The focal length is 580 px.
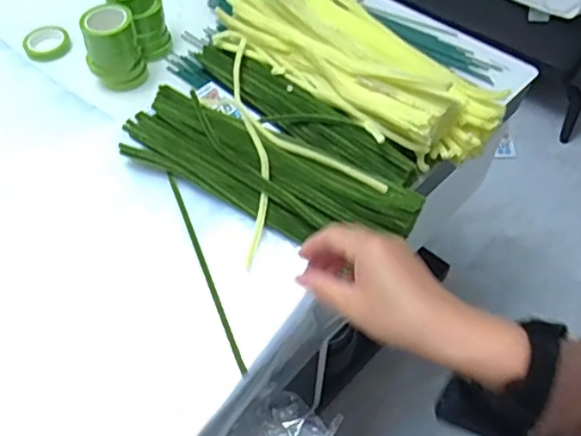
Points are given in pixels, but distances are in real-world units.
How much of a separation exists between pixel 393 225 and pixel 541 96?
1.028 metres

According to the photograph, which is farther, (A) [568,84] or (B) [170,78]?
(A) [568,84]

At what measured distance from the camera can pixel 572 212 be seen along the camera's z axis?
4.174 ft

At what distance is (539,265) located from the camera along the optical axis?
123.3 cm

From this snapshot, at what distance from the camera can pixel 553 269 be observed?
4.071 ft

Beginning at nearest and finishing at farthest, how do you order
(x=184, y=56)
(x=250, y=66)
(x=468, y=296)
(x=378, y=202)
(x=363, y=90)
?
(x=378, y=202) → (x=363, y=90) → (x=250, y=66) → (x=184, y=56) → (x=468, y=296)

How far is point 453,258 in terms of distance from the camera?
1.213 m

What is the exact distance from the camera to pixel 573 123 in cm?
139.6

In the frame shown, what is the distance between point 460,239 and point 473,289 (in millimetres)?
106

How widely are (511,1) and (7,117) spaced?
1.035m

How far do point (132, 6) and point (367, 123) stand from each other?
1.081ft

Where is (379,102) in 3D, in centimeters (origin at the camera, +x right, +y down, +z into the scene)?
(9.1, -11.9, 60.0)

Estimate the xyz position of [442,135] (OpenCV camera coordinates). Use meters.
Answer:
(0.158, -0.086, 0.608)

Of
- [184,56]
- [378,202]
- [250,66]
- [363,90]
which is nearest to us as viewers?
[378,202]

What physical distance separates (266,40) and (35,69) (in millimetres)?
312

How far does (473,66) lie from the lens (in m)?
0.745

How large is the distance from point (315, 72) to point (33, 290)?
0.387 m

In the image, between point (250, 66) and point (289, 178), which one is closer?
point (289, 178)

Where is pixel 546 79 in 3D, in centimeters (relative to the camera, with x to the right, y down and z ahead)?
(58.5, -31.7, 135.2)

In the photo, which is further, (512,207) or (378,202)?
(512,207)

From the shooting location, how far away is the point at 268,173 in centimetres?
57.4

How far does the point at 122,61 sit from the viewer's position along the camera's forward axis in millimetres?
679

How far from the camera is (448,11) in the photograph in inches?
57.29
